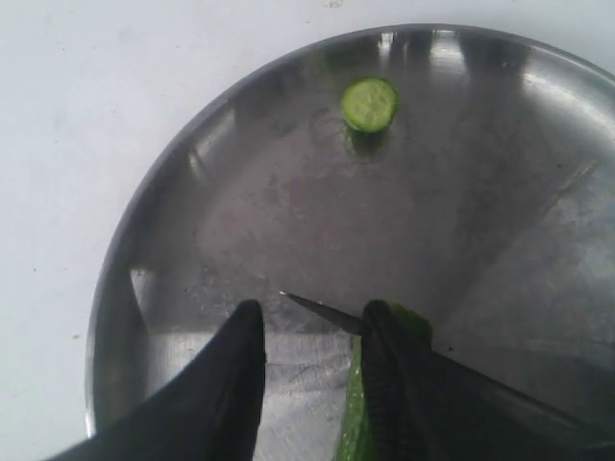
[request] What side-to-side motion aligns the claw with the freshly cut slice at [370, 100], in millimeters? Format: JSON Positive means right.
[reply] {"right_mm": 25}
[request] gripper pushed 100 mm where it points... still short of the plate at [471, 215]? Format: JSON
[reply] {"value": false}
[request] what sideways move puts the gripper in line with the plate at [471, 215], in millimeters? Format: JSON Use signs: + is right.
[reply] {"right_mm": 67}
